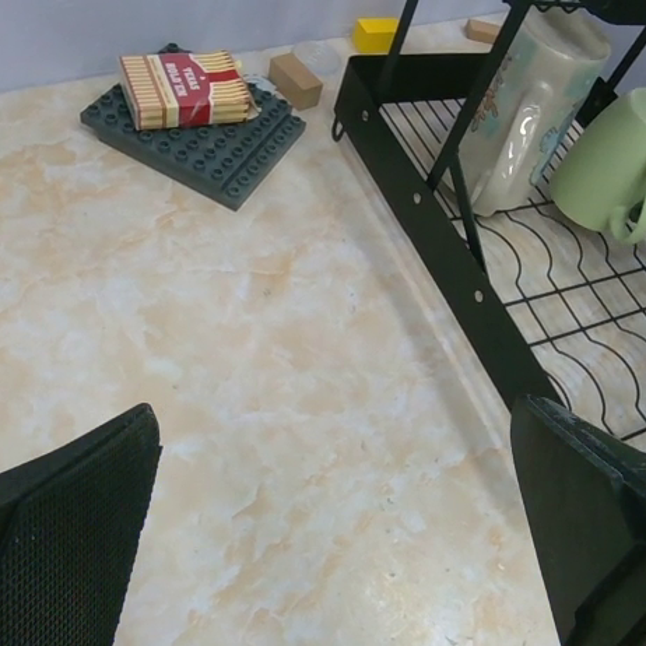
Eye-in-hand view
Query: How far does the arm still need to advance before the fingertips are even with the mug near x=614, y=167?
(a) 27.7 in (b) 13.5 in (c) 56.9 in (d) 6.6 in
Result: b
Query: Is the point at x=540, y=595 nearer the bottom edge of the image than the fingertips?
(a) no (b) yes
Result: b
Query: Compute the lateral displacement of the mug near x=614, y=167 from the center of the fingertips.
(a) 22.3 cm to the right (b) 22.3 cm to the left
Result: a
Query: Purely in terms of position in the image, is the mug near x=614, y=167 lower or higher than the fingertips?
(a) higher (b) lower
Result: a
